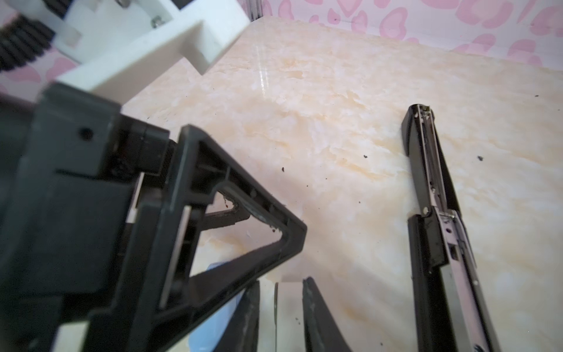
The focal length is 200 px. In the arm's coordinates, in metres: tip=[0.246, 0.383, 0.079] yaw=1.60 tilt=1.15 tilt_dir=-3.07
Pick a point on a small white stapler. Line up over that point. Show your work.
Small white stapler: at (287, 304)
Where the gripper would land: (283, 302)
Offset right in the image ≈ 0.003 m
Offset up in the image ≈ -0.001 m
Image right, in the arm's axes = (cos(yaw), sin(yaw)) = (cos(1.60), sin(1.60)) = (-0.029, 1.000)
Image up, in the arm's axes = (-sin(yaw), cos(yaw)) = (-1.000, -0.029)
Move = offset right × image right + offset up × image up = 0.003 × (-0.029, 1.000) + (-0.001) × (-1.000, -0.029) = (0.001, 0.003) m
Goal = tip + move = (0.246, 0.383) + (0.001, 0.003) = (0.247, 0.386) m
Distance to move = √(0.001² + 0.003²) = 0.003 m
Lined up before the move (within 0.02 m)? 0.003 < 0.02, so yes
